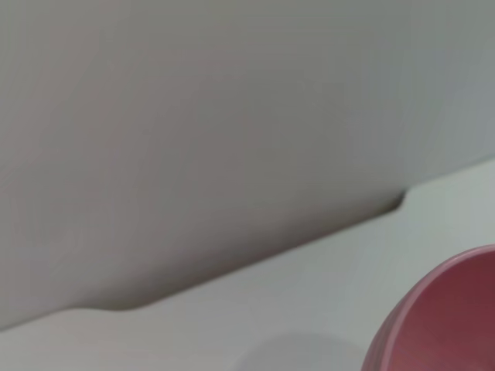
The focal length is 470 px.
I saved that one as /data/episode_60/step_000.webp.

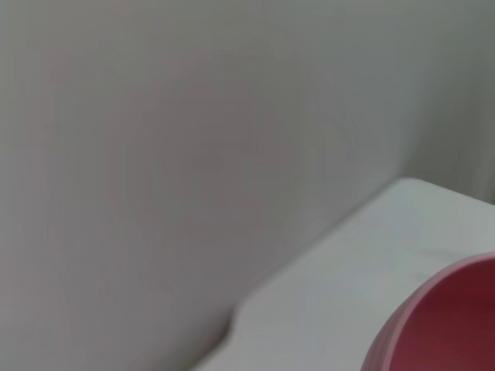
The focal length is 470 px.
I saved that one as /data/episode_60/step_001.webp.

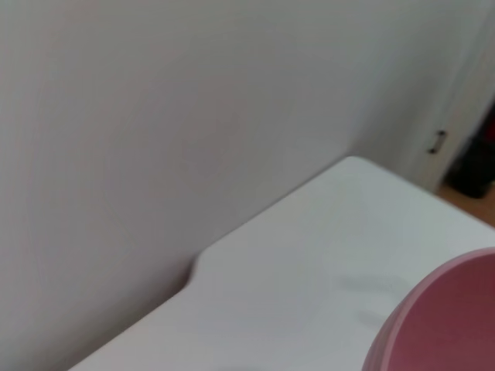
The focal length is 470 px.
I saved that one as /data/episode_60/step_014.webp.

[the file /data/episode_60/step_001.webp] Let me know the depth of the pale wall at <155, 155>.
Around 0.331 m

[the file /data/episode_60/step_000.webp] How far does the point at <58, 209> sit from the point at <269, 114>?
Around 0.166 m

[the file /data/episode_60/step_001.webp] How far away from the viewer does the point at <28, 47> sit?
Around 0.248 m

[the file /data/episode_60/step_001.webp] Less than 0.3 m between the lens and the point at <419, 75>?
Nope

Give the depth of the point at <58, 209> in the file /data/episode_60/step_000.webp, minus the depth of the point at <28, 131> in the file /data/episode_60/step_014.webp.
0.062 m

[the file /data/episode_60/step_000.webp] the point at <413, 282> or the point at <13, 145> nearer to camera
The point at <13, 145>

